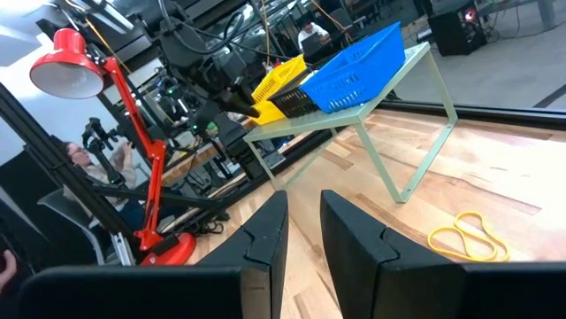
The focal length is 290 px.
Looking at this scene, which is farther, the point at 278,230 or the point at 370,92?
the point at 370,92

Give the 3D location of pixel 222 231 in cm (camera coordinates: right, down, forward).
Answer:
(-14.1, 16.7, 66.4)

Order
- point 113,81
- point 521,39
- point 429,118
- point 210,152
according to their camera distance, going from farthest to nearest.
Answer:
1. point 521,39
2. point 210,152
3. point 113,81
4. point 429,118

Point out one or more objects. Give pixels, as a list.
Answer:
- person (88,159)

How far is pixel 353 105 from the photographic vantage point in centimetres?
40.5

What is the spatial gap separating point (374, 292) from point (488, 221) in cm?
33.6

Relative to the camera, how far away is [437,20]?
10.609 feet

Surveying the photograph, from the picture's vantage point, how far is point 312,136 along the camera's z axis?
80.7 cm

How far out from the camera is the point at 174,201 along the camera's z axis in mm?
726

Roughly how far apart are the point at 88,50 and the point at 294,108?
0.501m

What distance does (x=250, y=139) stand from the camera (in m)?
0.591

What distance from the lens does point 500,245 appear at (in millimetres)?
291

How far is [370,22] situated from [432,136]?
402.8cm

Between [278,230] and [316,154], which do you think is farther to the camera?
[316,154]

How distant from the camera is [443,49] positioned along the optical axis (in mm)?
3387

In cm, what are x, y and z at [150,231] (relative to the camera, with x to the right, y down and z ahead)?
(-31.0, 16.9, 66.9)

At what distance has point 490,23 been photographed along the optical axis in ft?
10.276

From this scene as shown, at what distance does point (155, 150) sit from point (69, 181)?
19.4cm
